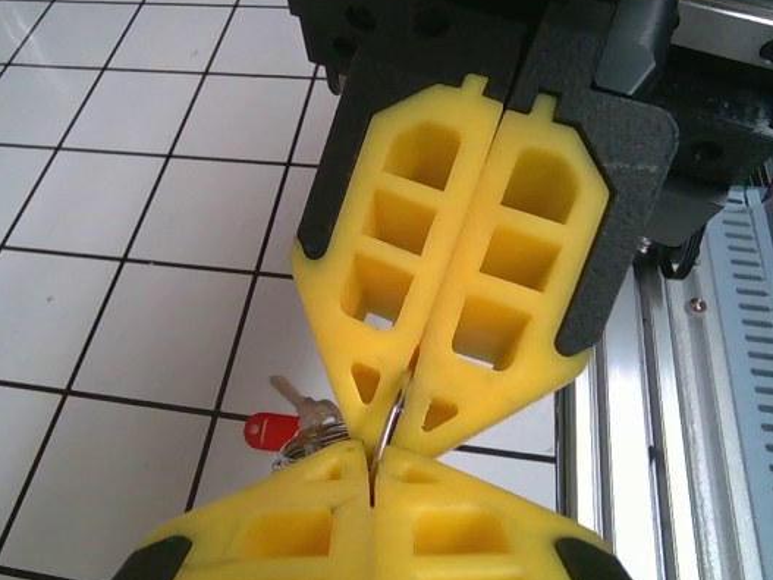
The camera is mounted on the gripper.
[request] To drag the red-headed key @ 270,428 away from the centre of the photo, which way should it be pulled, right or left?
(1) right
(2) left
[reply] 2
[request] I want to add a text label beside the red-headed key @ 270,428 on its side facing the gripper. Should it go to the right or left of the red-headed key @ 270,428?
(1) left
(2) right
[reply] 2
